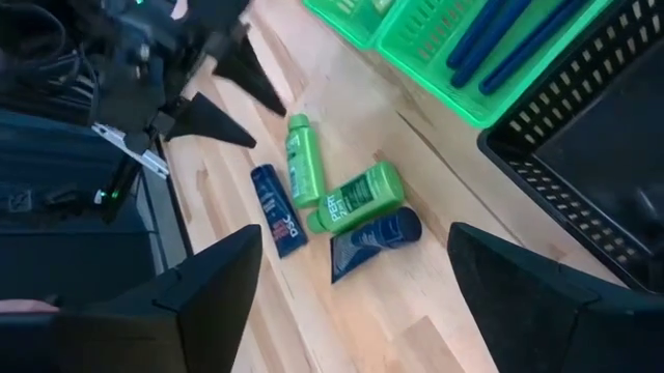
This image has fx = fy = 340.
Query: What lateral direction should the gripper take to retreat from the green bottle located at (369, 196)?
Result: Left
Query: To reach the green bottle, which is stationary, would the black basket located at (624, 32) move closer to the camera or farther from the camera?
Result: Farther
Query: To bring the black basket located at (624, 32) to the green bottle, is the motion to the right or to the left in the image?
Result: Left
Query: Avoiding the black basket located at (624, 32): gripper up or down in frame?
Result: Down
